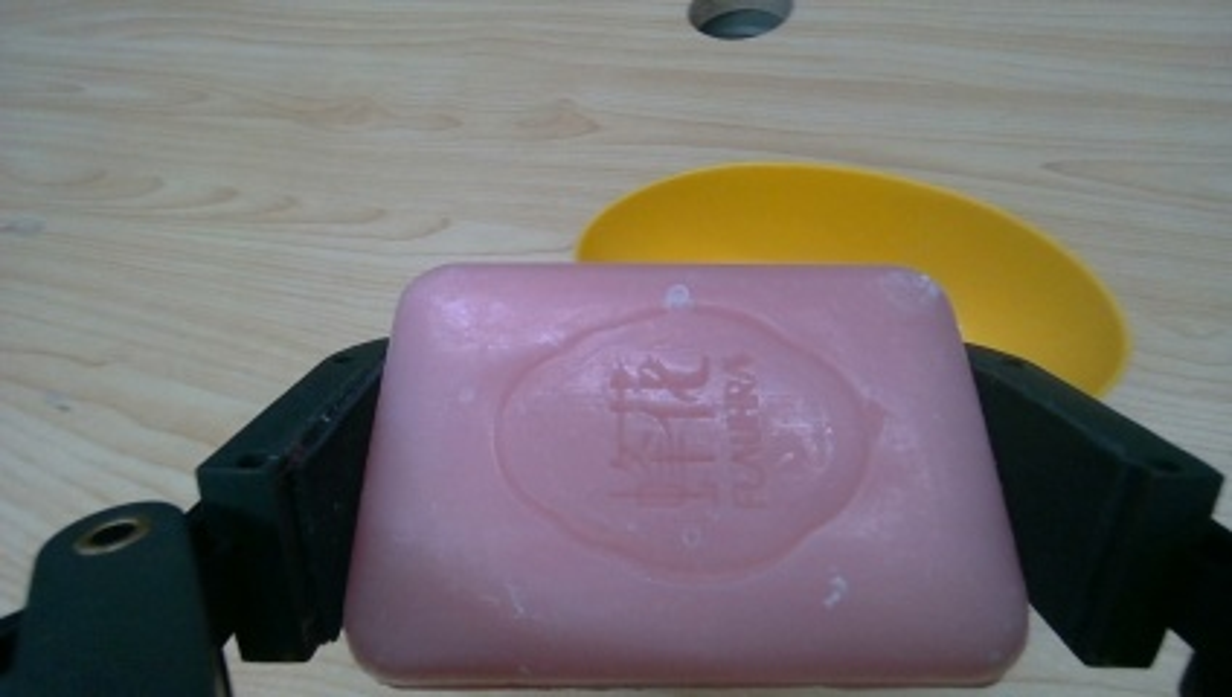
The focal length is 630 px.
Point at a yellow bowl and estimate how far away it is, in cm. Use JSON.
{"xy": [934, 245], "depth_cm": 16.4}
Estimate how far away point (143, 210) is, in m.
0.30
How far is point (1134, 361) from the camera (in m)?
0.18
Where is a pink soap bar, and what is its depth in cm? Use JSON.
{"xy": [684, 474], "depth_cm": 7.1}
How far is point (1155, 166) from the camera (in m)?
0.22
